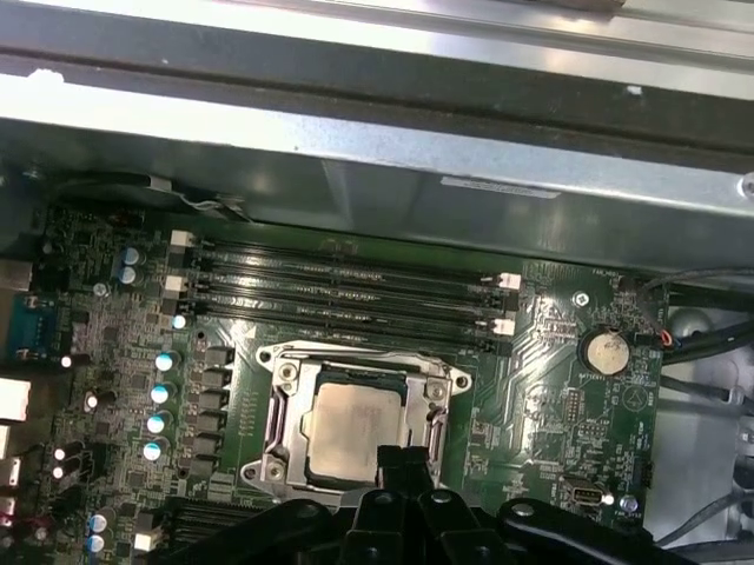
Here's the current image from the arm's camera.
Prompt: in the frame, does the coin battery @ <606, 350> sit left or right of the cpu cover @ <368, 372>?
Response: Right

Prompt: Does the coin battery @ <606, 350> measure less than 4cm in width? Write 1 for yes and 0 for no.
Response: 1

